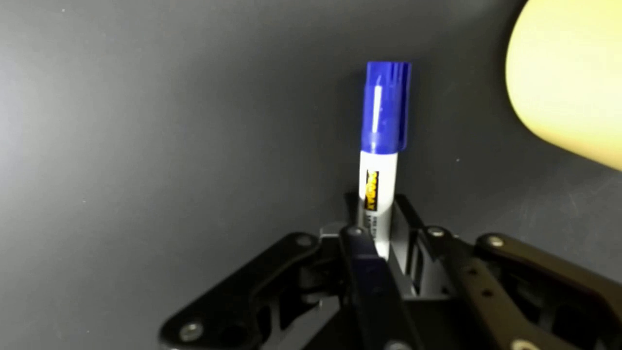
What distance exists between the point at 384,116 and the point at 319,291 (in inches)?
2.87

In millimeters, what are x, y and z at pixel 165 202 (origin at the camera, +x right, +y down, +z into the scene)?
(-70, 12, 170)

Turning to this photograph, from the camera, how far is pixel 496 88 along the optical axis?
169 mm

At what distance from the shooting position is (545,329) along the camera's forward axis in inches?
4.07

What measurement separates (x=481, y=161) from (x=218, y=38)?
0.139m

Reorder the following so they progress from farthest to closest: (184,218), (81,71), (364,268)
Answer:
(184,218) > (81,71) > (364,268)

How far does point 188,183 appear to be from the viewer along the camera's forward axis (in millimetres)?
168

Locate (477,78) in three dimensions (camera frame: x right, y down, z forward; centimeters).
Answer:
(7.7, -4.6, 16.6)

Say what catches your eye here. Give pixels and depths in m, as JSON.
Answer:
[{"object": "blue marker", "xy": [385, 109], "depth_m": 0.144}]

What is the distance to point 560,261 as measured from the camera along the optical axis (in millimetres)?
110

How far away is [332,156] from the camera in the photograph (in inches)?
6.74

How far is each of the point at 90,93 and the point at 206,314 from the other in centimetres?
11.4

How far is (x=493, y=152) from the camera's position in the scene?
0.181 metres

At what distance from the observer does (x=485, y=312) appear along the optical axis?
8.1cm

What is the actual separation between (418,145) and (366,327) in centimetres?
11.7

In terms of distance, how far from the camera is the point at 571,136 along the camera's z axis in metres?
0.138

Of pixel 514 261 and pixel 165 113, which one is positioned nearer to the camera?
pixel 514 261

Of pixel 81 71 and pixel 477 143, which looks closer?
pixel 81 71
